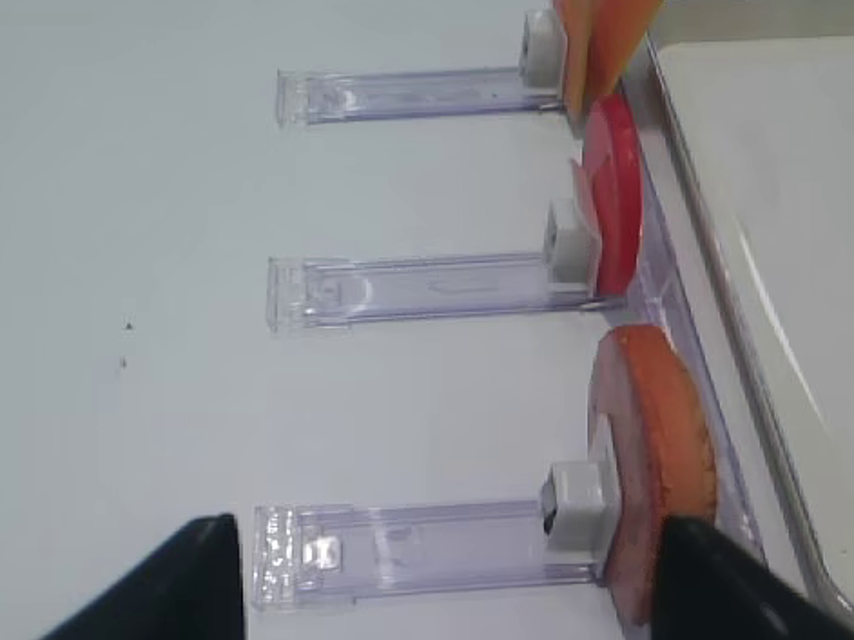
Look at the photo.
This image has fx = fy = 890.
[request] For alignment with the tray near x=845, y=120, is a left correction of the hand required?
[reply] no
[request] From the gripper's perspective, how far above or below its aim is the tray near x=845, y=120, in cm? Roughly is fine.
[reply] 1 centimeter up
[request] How much approach distance remains between the fingertips and the tray near x=845, y=120, in cm? Roughly is fine.
[reply] 36 centimeters
